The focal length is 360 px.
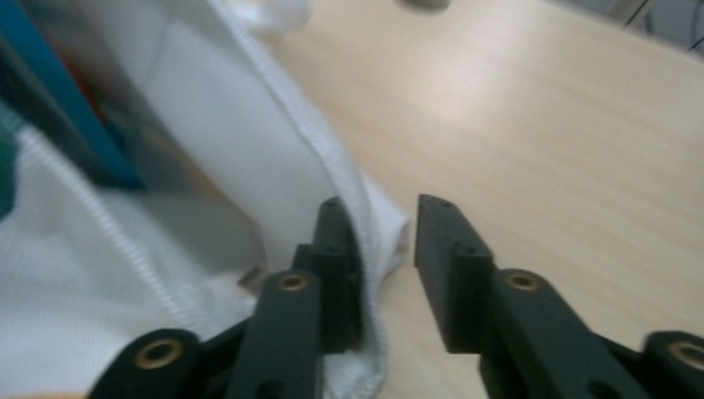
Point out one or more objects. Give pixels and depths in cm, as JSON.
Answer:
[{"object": "white-and-teal cloth tote bag", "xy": [125, 250], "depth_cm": 13.6}]

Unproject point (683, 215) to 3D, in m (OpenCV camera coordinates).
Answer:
(0.202, 0.009, 0.217)

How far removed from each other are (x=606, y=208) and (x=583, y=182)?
0.02 metres

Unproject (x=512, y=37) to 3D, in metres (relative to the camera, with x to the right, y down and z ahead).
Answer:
(0.134, -0.135, 0.296)

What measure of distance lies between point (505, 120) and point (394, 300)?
150mm

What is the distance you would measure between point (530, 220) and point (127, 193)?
20.7 centimetres

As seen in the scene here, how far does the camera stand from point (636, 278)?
18.9cm

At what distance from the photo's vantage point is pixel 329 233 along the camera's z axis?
84mm

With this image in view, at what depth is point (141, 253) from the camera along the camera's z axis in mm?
140

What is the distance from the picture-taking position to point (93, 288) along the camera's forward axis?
0.445 feet

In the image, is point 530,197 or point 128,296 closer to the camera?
point 128,296

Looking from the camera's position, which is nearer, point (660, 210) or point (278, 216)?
point (278, 216)

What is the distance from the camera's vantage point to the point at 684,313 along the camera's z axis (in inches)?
7.18

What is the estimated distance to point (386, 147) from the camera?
21.7cm

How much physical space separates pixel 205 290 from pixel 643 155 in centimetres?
28.0

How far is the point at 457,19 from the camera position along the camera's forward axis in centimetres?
30.0

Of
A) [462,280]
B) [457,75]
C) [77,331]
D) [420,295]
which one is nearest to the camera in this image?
[462,280]

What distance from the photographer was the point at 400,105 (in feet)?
0.78
